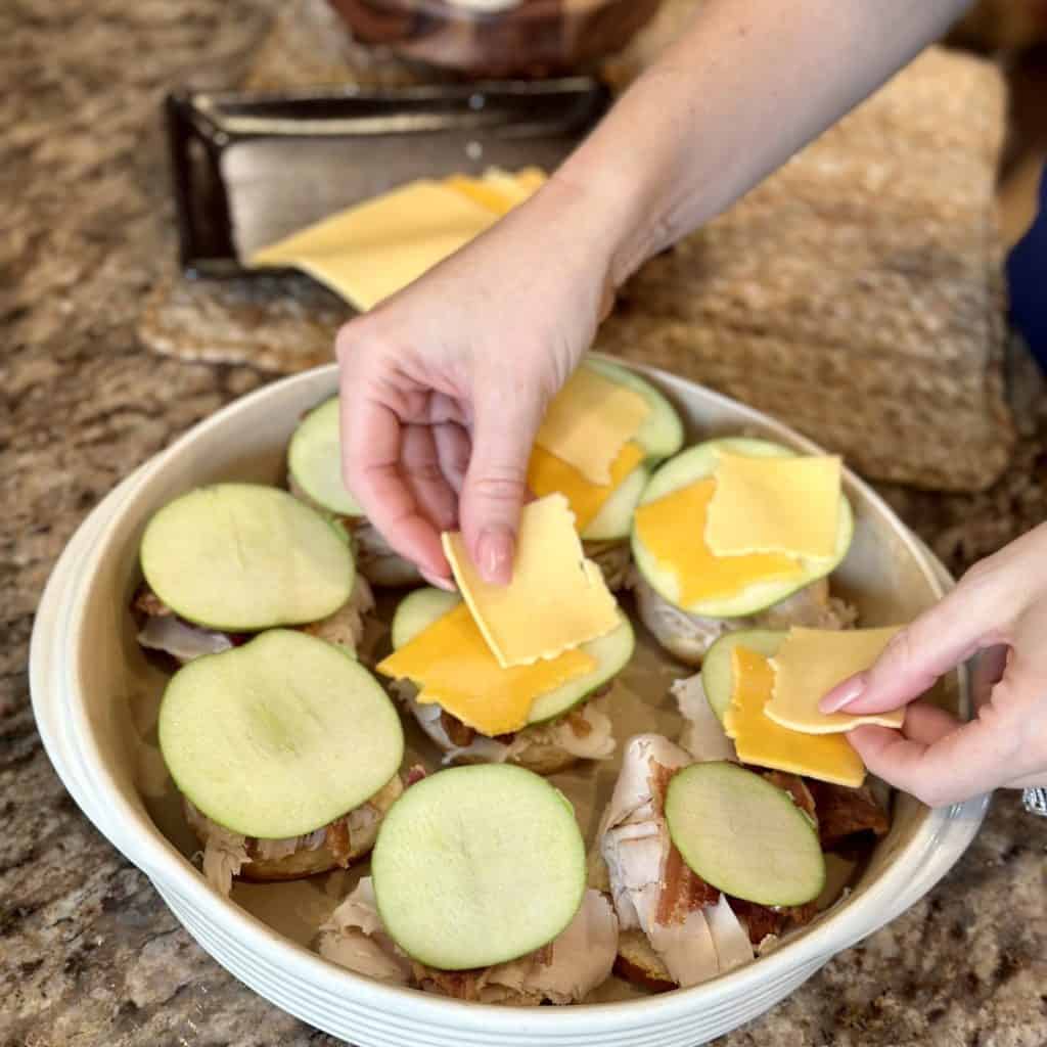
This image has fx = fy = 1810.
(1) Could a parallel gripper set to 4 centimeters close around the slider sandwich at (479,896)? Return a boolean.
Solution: false
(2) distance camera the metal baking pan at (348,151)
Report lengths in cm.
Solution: Looking through the camera, the metal baking pan at (348,151) is about 82.8 centimeters away.
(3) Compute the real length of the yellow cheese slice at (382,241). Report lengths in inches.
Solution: The physical length of the yellow cheese slice at (382,241) comes to roughly 4.0 inches.
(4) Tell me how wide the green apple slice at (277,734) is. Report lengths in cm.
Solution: The width of the green apple slice at (277,734) is 7.4 centimeters.
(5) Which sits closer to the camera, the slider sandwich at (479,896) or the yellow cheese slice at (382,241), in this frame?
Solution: In the comparison between the slider sandwich at (479,896) and the yellow cheese slice at (382,241), the closer to the camera is the slider sandwich.
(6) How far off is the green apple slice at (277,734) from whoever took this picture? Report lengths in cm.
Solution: In this image, the depth of the green apple slice at (277,734) is roughly 55.1 centimeters.
